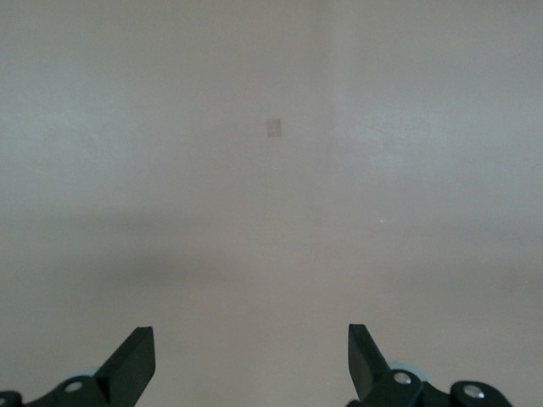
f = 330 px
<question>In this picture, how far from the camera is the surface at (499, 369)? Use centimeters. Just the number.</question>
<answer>61.2</answer>
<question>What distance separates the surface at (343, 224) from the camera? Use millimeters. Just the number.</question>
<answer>572</answer>
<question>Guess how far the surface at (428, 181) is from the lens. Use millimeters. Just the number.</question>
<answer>569</answer>
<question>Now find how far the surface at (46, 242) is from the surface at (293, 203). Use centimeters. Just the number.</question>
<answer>43.0</answer>
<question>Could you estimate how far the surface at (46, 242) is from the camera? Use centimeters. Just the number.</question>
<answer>56.0</answer>
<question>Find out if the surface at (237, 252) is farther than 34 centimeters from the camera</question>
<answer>Yes</answer>
